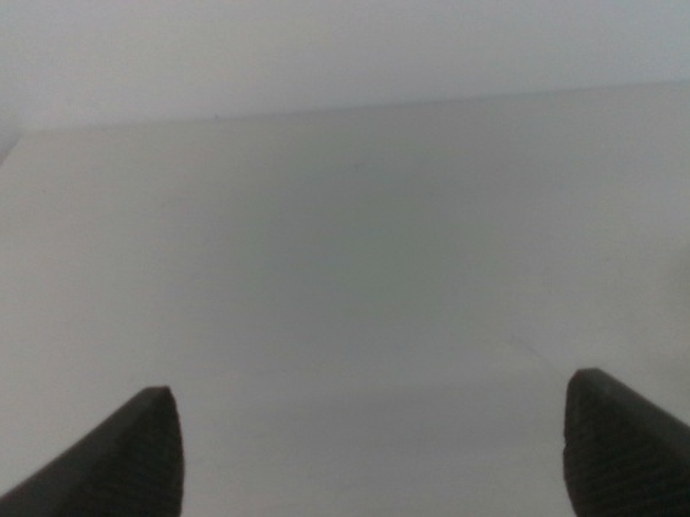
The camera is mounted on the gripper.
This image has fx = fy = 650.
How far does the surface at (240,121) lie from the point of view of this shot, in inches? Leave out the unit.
24.4
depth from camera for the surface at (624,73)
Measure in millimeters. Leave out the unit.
635
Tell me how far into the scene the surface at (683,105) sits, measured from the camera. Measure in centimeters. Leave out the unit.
59.9
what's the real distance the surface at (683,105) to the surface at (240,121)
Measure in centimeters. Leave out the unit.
41.4
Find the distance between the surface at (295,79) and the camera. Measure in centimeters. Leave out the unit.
61.0
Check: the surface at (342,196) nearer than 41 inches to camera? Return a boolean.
True
